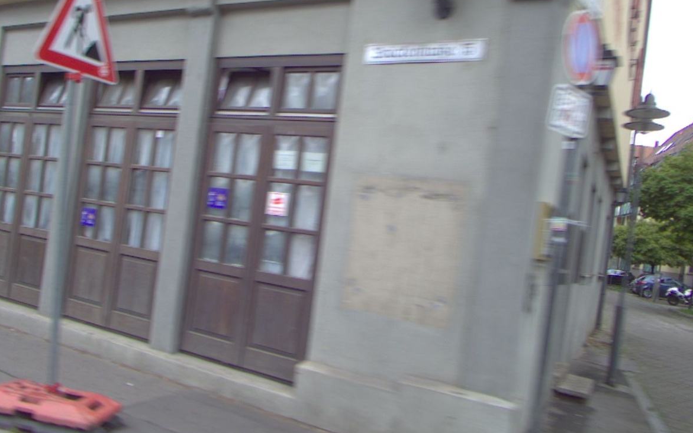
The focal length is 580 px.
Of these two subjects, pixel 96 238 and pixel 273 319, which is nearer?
pixel 273 319

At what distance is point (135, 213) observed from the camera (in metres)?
5.67

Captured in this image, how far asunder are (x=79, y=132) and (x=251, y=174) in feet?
7.11

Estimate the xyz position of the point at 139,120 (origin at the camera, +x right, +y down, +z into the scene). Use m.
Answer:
(-2.02, -0.90, 5.63)

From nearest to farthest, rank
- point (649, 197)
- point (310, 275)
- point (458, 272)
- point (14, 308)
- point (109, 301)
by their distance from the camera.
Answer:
1. point (458, 272)
2. point (310, 275)
3. point (109, 301)
4. point (14, 308)
5. point (649, 197)

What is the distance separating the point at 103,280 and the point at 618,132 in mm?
7355

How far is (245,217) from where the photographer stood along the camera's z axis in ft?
16.5

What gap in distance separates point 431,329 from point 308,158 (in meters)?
1.68

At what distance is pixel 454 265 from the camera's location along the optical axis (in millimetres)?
4059

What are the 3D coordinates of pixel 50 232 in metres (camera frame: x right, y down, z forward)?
(-3.12, 0.16, 6.01)

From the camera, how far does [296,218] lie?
4.79m

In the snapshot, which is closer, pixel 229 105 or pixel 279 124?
pixel 279 124

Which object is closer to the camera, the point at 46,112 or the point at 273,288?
the point at 273,288

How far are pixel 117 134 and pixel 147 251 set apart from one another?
1.24 meters

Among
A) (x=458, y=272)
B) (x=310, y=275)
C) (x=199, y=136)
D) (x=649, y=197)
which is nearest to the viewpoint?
(x=458, y=272)

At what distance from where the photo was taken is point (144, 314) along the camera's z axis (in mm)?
5385

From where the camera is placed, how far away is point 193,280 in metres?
5.17

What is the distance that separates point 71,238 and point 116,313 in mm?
976

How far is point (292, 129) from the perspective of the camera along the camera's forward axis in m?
4.80

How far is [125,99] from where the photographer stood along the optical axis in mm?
5881

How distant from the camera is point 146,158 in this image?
566 centimetres

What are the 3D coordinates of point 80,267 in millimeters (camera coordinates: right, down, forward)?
(-2737, 503, 5874)

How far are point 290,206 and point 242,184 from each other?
572mm
